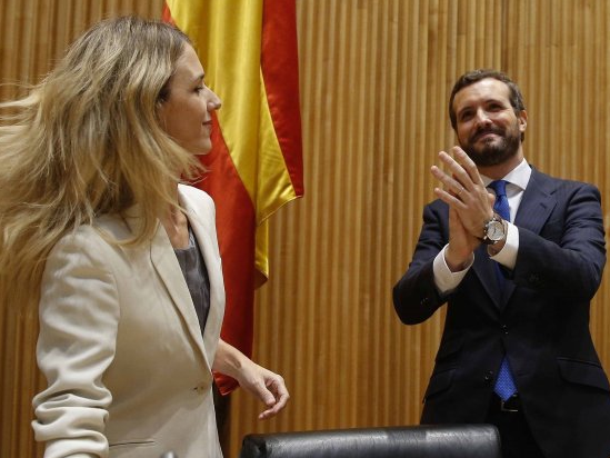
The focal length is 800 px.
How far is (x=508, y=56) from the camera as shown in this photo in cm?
322

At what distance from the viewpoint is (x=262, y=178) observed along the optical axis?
256 centimetres

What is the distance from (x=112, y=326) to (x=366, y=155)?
1.95 meters

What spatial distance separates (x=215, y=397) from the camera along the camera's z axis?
8.73 ft

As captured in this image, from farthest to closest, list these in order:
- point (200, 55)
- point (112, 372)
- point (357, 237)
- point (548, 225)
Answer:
1. point (357, 237)
2. point (200, 55)
3. point (548, 225)
4. point (112, 372)

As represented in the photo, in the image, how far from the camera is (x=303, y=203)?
9.70ft

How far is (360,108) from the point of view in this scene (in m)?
3.02

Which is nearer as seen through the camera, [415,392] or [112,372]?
[112,372]

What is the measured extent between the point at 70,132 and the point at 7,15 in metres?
1.57

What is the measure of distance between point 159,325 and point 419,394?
6.36 ft

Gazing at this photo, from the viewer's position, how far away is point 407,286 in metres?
2.03

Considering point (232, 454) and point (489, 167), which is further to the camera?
point (232, 454)

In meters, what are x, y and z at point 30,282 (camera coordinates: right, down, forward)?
(-0.44, 0.09, 1.27)

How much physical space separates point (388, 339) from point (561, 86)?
1.24 m

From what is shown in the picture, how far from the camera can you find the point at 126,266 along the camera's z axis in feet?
4.16

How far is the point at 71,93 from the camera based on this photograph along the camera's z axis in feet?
4.36

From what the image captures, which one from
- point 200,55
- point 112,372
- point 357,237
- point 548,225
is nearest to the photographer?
point 112,372

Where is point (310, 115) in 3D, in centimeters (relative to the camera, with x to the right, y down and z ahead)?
(2, -42, 297)

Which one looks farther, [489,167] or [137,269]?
[489,167]

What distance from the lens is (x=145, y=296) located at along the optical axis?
4.19 ft

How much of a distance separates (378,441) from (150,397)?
40cm

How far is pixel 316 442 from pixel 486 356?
0.75 meters

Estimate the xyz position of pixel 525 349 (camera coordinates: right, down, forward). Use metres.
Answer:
(0.53, 0.29, 1.94)
